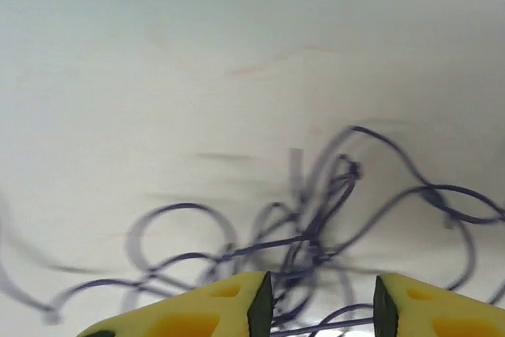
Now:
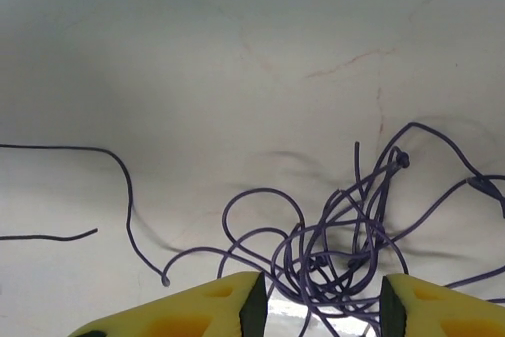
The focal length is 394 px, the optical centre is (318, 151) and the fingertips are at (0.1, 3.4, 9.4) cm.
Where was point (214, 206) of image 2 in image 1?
[121, 227]
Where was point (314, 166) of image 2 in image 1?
[241, 176]
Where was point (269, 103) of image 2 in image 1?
[186, 105]
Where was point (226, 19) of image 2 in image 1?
[134, 9]
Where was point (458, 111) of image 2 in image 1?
[396, 113]
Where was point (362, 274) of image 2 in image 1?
[300, 295]
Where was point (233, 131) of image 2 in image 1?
[143, 137]
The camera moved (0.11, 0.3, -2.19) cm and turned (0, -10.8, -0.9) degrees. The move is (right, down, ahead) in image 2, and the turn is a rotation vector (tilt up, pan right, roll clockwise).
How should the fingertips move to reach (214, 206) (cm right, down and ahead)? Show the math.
Match in image 1: (121, 227)
Lens distortion: small
Without the rotation = (121, 227) rotated by (0, 10.8, 0.9) degrees = (206, 219)
Disparity in y = 219 - 206 = 13 px
Pixels from centre = 219 - 151 = 68 px
Depth = (focal length × move down - pixels from centre × move ahead) / disparity = (394 × 0.3 - 68 × (-2.19)) / 13 = (118.2 - (-148.92)) / 13 = 267.12 / 13 = 20.5 cm
Right of the camera = (x - centre x) × depth / focal length = (214 - 318) × 20.5 / 394 = -5.4 cm
Down from the camera = (y - centre y) × depth / focal length = (206 - 151) × 20.5 / 394 = 2.9 cm
Offset = (right, down, depth) - fingertips = (-5.4, 2.9, 20.5) - (0.1, 3.4, 9.4) = (-5.5, -0.5, 11.1) cm
Between the fingers? no
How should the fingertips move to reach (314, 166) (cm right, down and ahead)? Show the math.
Match in image 1: (241, 176)
Lens distortion: small
Without the rotation = (241, 176) rotated by (0, 10.8, 0.9) degrees = (316, 175)
Disparity in y = 175 - 166 = 9 px, too small to triangulate
Estimated depth ≈ 18.9 cm
Right of the camera = (x - centre x) × depth / focal length = (314 - 318) × 18.9 / 394 = -0.2 cm
Down from the camera = (y - centre y) × depth / focal length = (166 - 151) × 18.9 / 394 = 0.7 cm
Offset = (right, down, depth) - fingertips = (-0.2, 0.7, 18.9) - (0.1, 3.4, 9.4) = (-0.3, -2.7, 9.5) cm
Between the fingers? no
